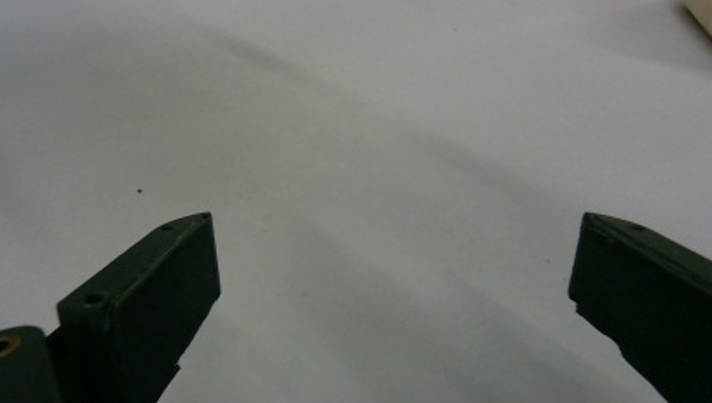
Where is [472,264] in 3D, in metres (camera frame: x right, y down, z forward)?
(0.041, 0.022, 0.134)

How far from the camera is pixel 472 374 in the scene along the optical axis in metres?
0.113

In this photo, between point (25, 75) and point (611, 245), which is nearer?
point (611, 245)

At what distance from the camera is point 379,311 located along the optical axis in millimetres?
127

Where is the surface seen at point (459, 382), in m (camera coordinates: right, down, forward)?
(0.031, 0.054, 0.112)

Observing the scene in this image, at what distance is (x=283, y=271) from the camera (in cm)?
13.9

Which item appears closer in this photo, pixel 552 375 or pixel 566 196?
pixel 552 375

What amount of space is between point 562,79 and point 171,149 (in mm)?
197

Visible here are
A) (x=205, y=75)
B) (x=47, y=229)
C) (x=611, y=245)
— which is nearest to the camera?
(x=611, y=245)

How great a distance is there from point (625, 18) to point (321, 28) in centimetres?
18.0

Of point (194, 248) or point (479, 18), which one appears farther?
point (479, 18)

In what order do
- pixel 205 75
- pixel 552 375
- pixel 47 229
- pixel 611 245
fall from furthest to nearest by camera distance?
pixel 205 75, pixel 47 229, pixel 552 375, pixel 611 245

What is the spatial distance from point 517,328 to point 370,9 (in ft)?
0.704

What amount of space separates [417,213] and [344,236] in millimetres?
30

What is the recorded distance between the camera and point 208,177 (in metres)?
0.170

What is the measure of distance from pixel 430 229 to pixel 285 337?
65mm

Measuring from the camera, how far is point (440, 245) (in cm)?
14.0

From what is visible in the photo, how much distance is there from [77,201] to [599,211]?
0.217 m

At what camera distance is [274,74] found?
0.700ft

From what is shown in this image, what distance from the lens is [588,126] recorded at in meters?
0.169

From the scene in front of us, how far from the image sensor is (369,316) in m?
0.126

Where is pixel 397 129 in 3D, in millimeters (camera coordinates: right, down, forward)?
(19, -34, 178)

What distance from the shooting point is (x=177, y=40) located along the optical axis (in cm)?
24.3
